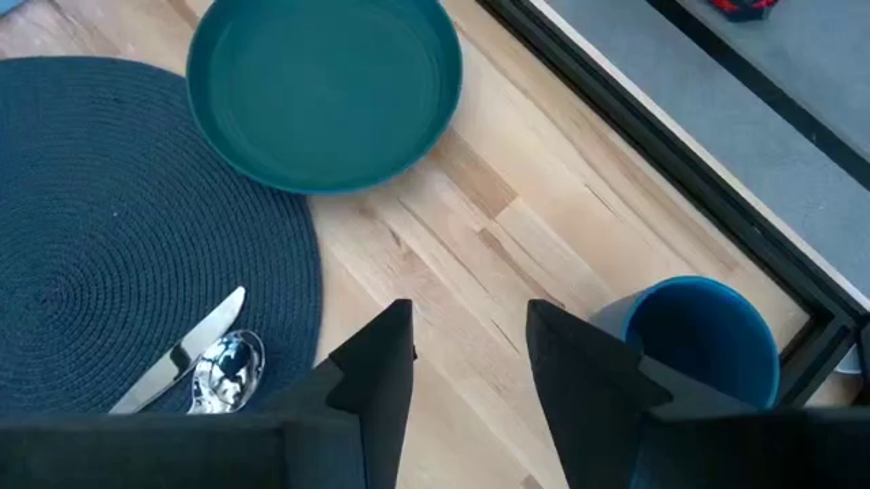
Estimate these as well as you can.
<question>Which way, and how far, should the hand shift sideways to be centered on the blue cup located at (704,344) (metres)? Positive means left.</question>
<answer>-0.153</answer>
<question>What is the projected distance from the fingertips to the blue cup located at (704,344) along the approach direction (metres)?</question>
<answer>0.131</answer>
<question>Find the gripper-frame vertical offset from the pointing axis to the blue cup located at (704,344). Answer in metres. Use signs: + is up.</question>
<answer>-0.092</answer>
